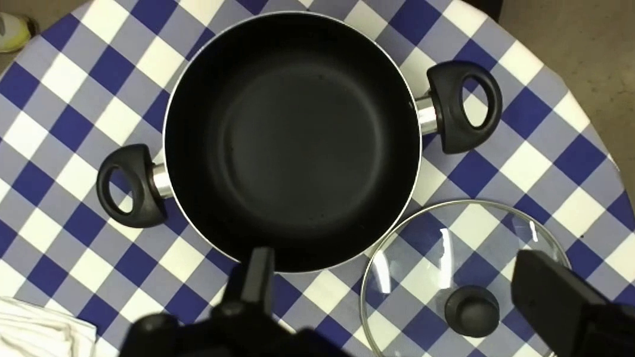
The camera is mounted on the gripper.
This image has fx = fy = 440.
The estimate for the length of the pot handle at (130, 160) is 8.0 centimetres.
From the lens, the lid is about 53.1 centimetres away.
The estimated width of the pot handle at (130, 160) is 5.5 centimetres.
Measured from the camera, the pot handle at (130, 160) is 42.9 centimetres away.
